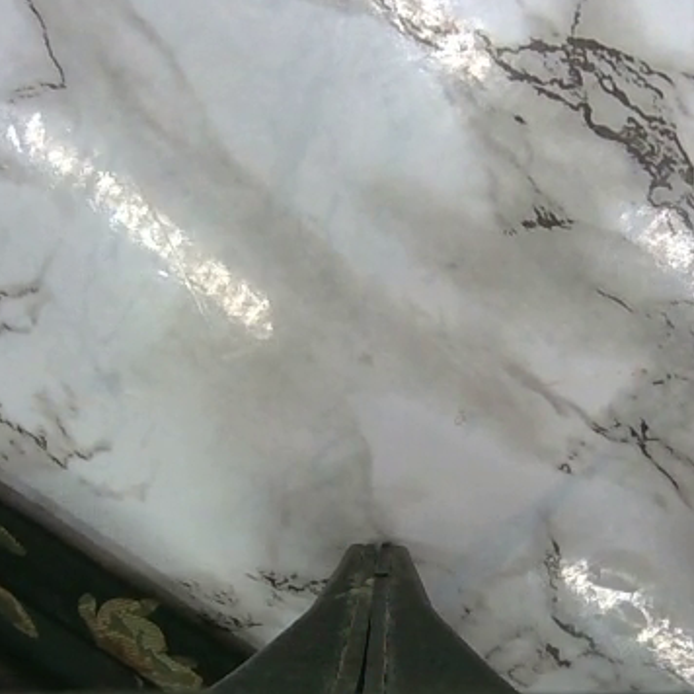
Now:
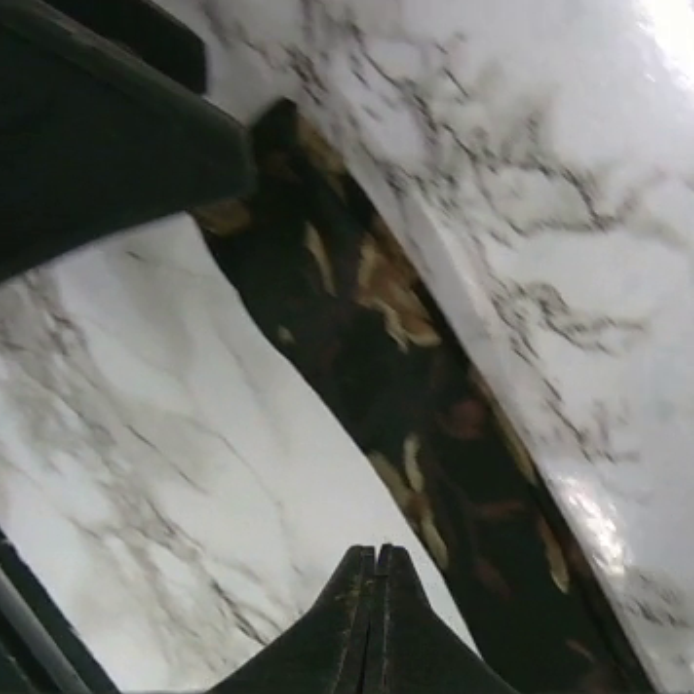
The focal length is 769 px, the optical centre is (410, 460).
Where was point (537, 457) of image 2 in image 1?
[8, 479]
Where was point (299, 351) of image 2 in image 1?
out of view
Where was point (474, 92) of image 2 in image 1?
out of view
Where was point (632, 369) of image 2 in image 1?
[52, 342]
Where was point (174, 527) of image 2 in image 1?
out of view
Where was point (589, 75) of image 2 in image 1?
out of view
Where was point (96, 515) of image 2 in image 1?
out of view
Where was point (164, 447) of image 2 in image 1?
out of view
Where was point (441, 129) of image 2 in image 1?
out of view
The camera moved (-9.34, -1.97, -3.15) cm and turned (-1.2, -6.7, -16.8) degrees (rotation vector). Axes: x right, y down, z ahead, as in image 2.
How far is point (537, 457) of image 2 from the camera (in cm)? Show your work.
In image 1: (8, 479)
Lens distortion: small
Without the rotation = (8, 479) rotated by (1.2, 6.7, 16.8) degrees = (128, 364)
Disparity in x = 128 − 537 = -409 px
Pixels from centre = 128 − 410 = -282 px
Depth = (focal length × move right − pixels from centre × move ahead) / disparity = (769 × (-9.34) − (-282) × (-3.15)) / (-409) = (-7182.46 − 888.3) / (-409) = -8070.76 / (-409) = 19.7 cm
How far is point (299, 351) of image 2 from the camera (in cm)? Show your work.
In image 1: out of view, so can't triangulate
Depth ≈ 20.2 cm
